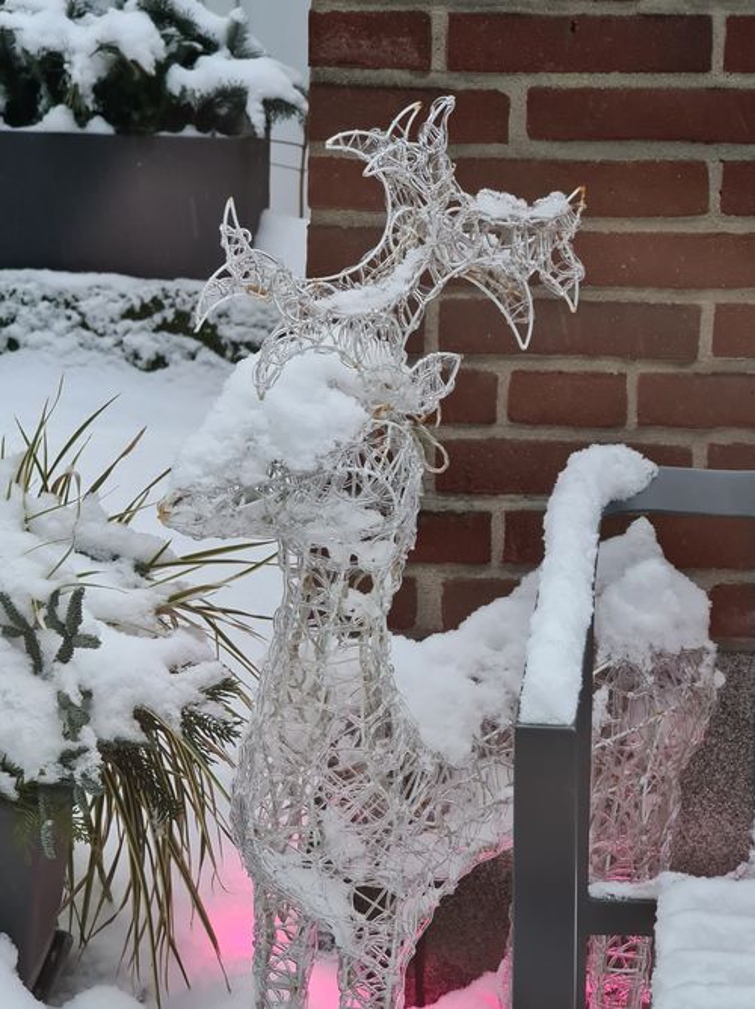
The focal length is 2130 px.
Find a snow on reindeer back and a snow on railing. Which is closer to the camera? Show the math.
Snow on reindeer back: pixel (503, 627), depth: about 165.3 cm
Snow on railing: pixel (571, 576), depth: about 137.1 cm
Compare the depths: 137.1 < 165.3
Answer: snow on railing
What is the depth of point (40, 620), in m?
1.571
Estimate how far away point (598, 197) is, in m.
1.690
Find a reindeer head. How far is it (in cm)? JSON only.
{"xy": [360, 349], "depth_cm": 142.0}
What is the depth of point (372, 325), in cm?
140.2
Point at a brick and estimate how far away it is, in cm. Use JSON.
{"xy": [579, 43], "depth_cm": 167.4}
